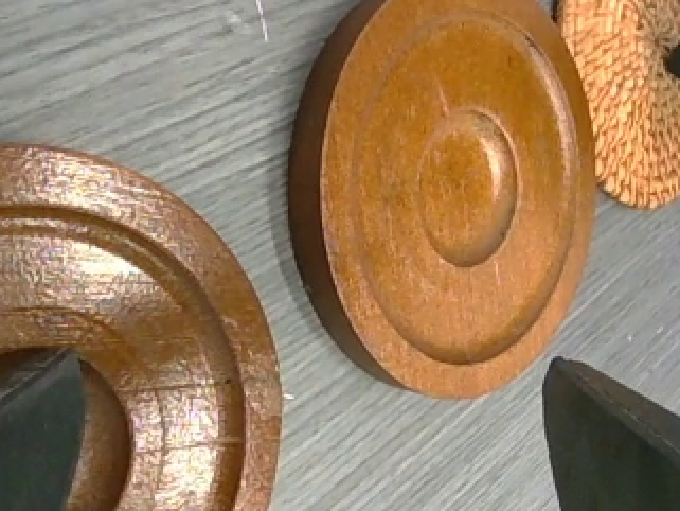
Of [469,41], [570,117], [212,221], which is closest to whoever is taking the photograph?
[212,221]

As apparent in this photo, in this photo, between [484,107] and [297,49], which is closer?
[297,49]

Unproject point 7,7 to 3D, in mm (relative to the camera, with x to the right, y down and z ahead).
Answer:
(-57, -43, 142)

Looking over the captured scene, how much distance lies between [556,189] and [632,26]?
6.8 centimetres

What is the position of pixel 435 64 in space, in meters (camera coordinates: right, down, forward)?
(0.023, -0.046, 0.202)

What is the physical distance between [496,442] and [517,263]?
0.054m

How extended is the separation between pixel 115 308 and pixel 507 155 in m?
0.122

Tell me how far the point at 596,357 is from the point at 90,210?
7.51 inches

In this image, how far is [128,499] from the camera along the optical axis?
0.155 meters

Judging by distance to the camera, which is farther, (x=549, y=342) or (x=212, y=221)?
(x=549, y=342)

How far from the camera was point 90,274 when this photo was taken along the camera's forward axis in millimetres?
146

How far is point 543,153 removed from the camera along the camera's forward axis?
0.771ft

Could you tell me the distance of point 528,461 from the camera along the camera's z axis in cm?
25.6

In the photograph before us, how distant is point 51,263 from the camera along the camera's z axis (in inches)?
5.56

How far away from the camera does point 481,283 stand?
0.725ft

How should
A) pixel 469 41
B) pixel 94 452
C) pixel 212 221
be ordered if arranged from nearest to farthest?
pixel 94 452 < pixel 212 221 < pixel 469 41

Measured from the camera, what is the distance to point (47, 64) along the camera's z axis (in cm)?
14.7

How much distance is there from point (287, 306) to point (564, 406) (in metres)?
0.073

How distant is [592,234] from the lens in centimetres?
25.0

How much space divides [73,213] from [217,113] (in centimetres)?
4.3

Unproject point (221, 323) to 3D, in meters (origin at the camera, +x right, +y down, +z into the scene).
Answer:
(-0.023, 0.013, 0.163)

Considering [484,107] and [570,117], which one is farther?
[570,117]

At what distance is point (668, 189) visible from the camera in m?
0.292
